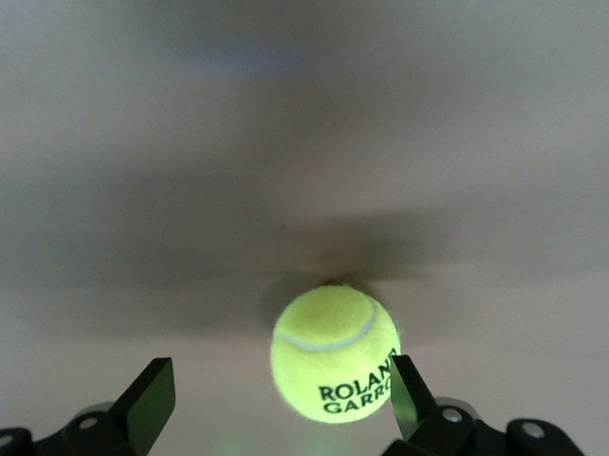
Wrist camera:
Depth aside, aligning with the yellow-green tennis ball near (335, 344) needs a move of 2.3 centimeters right and 1.3 centimeters up.
